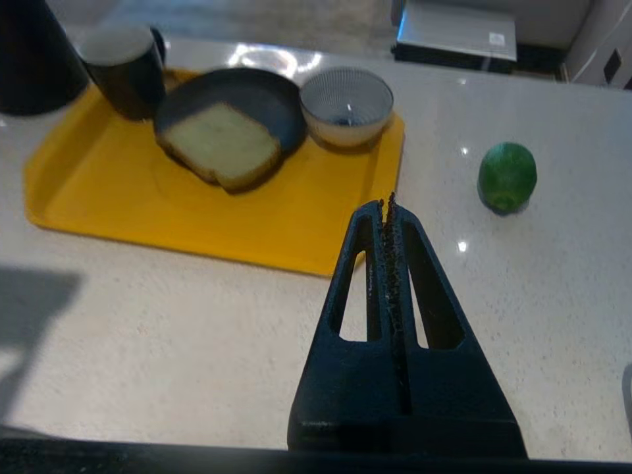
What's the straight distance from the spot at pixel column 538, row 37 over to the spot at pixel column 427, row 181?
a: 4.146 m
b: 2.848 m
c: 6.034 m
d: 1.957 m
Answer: d
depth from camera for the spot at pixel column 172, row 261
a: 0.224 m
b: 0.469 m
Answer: b
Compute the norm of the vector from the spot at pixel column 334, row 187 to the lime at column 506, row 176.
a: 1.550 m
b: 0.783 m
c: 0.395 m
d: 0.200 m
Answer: d
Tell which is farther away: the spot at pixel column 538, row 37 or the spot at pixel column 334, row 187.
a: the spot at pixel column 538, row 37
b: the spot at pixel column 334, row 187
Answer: a
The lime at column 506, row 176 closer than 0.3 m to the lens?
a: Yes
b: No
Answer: b
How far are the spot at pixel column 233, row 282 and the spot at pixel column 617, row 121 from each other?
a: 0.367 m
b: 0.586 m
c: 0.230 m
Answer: b
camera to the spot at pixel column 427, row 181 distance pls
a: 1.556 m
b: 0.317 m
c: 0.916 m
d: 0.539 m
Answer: d
